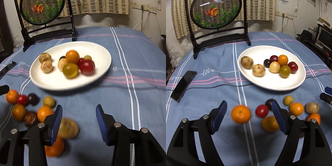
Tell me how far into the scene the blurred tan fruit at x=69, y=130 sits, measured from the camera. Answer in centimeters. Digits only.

12.9

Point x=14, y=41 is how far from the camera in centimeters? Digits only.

123.7

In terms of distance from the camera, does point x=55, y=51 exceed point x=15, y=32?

No

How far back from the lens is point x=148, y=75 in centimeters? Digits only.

21.6

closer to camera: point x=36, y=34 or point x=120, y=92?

point x=120, y=92

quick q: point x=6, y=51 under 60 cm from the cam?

No

